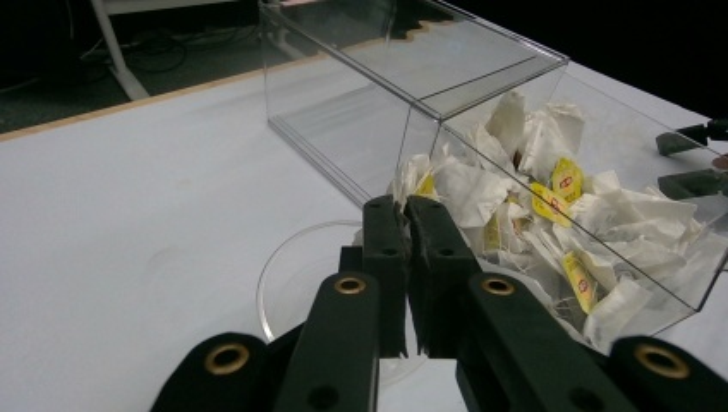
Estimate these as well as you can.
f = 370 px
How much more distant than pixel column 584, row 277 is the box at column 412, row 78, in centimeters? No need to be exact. 19 centimeters
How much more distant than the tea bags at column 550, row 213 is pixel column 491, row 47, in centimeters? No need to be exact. 10 centimeters
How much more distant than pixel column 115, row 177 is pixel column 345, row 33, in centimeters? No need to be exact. 7 centimeters
